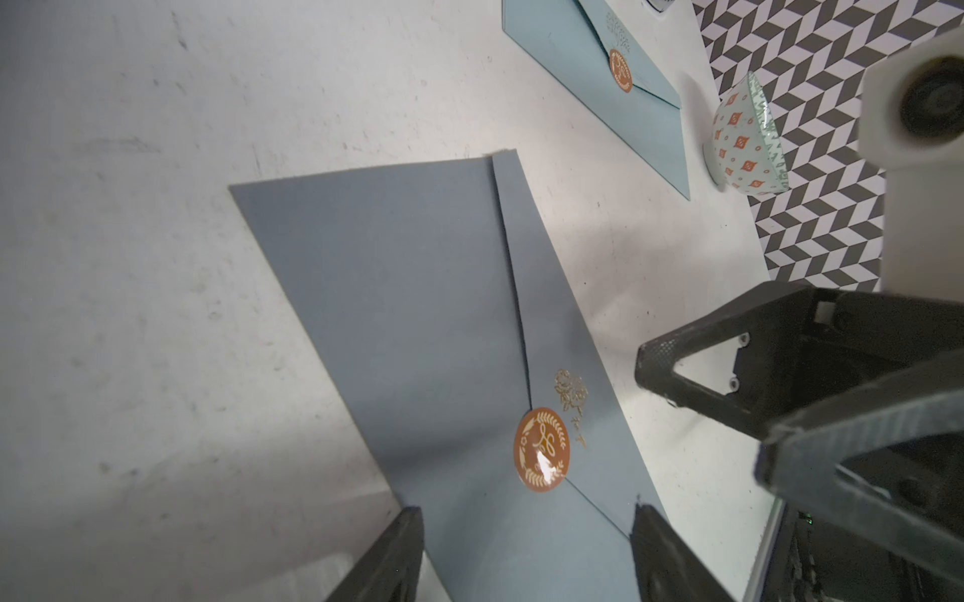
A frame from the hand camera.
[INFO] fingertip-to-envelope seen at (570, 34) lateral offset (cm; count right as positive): +3.9
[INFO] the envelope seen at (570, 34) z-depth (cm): 22.0
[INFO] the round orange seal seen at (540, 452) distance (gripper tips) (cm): 4.4
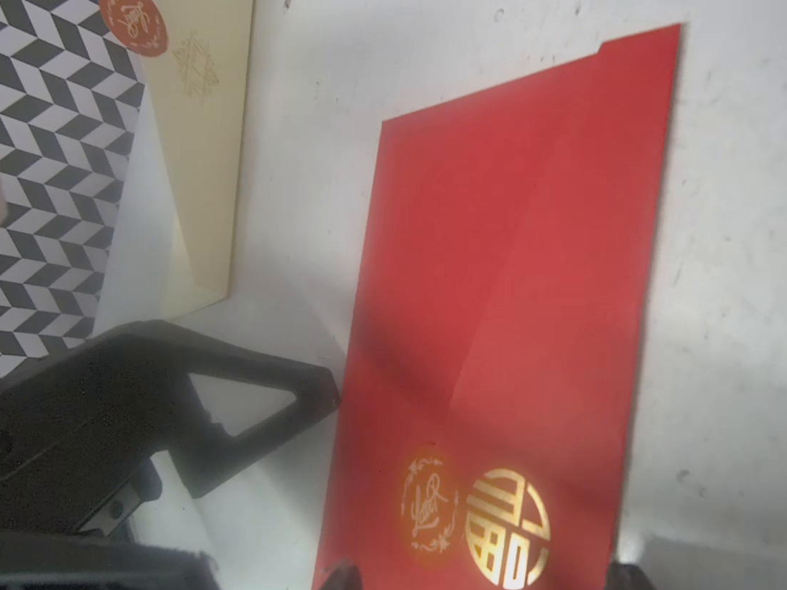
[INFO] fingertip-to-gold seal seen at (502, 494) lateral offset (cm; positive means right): +1.1
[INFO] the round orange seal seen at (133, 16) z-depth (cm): 22.3
